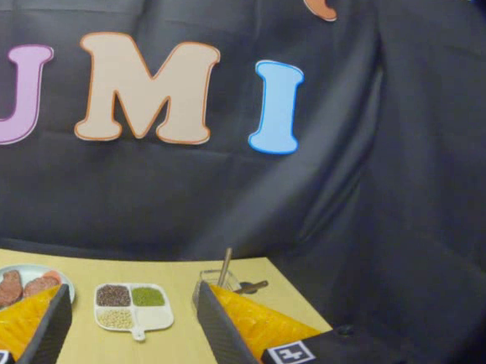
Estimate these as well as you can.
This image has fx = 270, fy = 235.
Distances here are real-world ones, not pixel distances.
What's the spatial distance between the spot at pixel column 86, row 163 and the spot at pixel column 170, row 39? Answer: 0.461 metres
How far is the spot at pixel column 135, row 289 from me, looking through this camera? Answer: 0.538 metres
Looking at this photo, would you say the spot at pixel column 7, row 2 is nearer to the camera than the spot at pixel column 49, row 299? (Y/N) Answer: N
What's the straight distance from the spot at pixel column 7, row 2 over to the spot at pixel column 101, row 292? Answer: 0.938 metres
